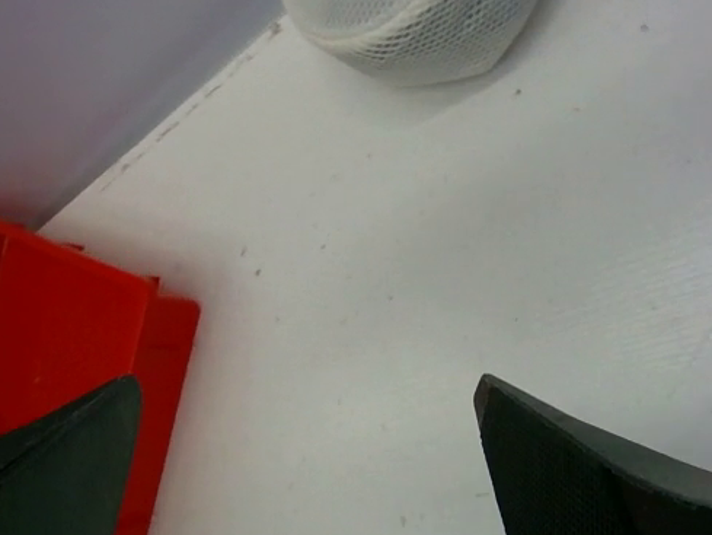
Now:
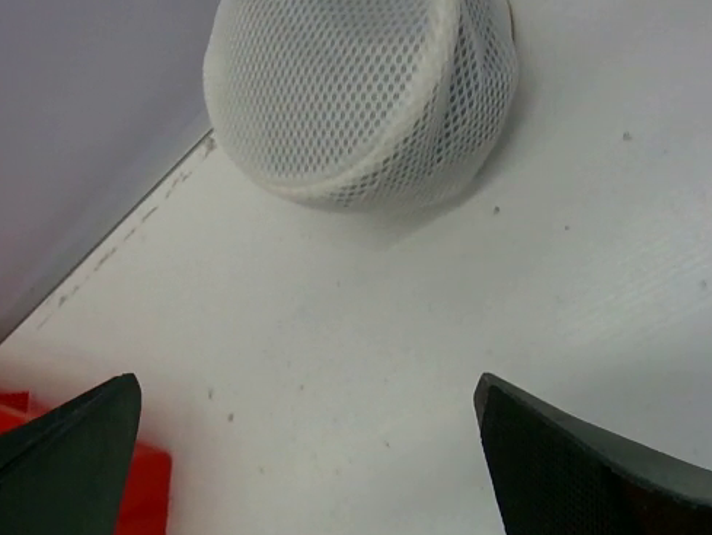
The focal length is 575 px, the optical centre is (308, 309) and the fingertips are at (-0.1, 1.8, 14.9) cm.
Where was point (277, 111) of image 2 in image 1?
out of view
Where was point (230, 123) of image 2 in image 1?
out of view
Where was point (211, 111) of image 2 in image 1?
out of view
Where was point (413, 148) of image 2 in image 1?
[446, 6]
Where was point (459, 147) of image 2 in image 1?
[488, 17]
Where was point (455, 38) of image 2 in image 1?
out of view
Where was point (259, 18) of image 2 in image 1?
out of view
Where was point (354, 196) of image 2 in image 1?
[389, 48]
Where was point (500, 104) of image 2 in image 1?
out of view
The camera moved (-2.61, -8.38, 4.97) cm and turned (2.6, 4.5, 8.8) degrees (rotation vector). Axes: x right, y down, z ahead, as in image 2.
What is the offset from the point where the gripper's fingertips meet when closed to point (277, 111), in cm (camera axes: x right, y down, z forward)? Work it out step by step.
Same point in image 1: out of view, so can't triangulate
Estimated depth ≈ 32.2 cm
Right of the camera = (x - centre x) · depth / focal length = (277 - 308) · 32.2 / 575 = -1.7 cm
Down from the camera = (y - centre y) · depth / focal length = (111 - 309) · 32.2 / 575 = -11.1 cm
Offset = (right, down, depth) - fingertips = (-1.7, -11.1, 32.2) - (-0.1, 1.8, 14.9) = (-1.6, -12.9, 17.3) cm
If I closed now, would that point be between the fingertips? no
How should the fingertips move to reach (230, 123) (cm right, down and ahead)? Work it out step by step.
Same point in image 1: out of view, so can't triangulate
Estimated depth ≈ 34.1 cm
Right of the camera = (x - centre x) · depth / focal length = (230 - 308) · 34.1 / 575 = -4.6 cm
Down from the camera = (y - centre y) · depth / focal length = (123 - 309) · 34.1 / 575 = -11.0 cm
Offset = (right, down, depth) - fingertips = (-4.6, -11.0, 34.1) - (-0.1, 1.8, 14.9) = (-4.5, -12.8, 19.2) cm
If I closed now, would that point be between the fingertips? no
